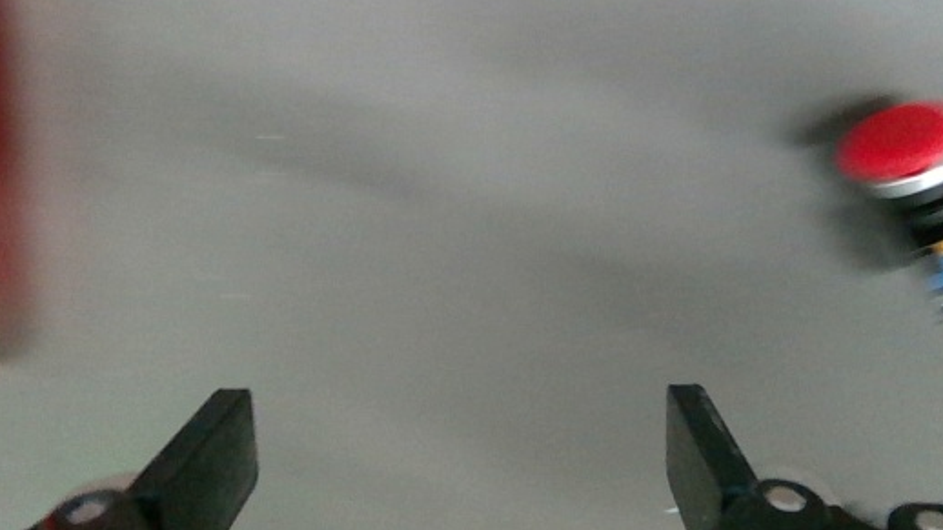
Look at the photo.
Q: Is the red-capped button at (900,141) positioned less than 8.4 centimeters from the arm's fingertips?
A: no
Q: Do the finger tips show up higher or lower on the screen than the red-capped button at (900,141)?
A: lower
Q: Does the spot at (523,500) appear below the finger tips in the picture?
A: yes
